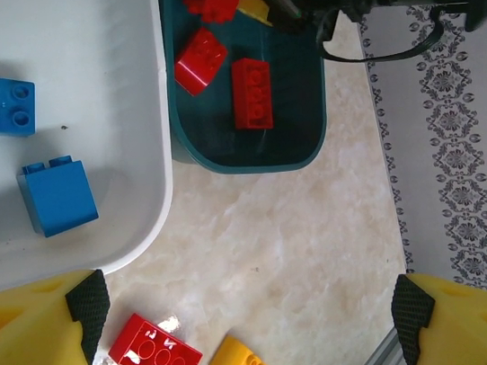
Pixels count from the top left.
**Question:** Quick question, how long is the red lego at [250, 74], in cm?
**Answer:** approximately 6.5 centimeters

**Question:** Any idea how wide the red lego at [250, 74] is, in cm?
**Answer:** approximately 3.6 centimeters

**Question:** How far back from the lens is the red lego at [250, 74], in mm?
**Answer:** approximately 330 millimeters

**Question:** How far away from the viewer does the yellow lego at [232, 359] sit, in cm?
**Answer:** approximately 30.8 centimeters

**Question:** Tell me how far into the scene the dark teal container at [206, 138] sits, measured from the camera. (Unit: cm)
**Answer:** approximately 31.8 centimeters

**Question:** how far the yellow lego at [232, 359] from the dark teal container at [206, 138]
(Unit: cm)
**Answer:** approximately 19.5 centimeters

